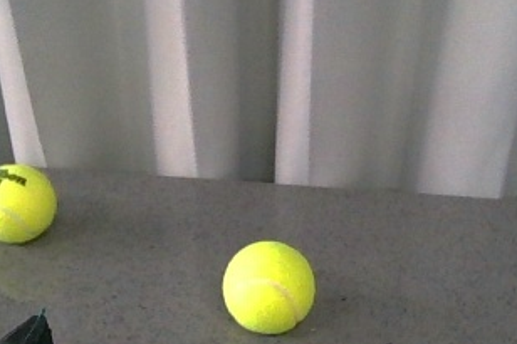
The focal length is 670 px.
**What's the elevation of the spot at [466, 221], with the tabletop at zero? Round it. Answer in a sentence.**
It's 0.00 m up.

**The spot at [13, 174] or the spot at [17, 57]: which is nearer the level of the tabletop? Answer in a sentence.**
It's the spot at [13, 174].

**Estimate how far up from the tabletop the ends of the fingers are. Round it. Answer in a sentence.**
The tips are 0.28 m up.

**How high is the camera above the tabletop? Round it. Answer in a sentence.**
The camera is at 0.35 m.

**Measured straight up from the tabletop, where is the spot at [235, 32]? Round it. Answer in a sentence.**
Its height is 0.15 m.

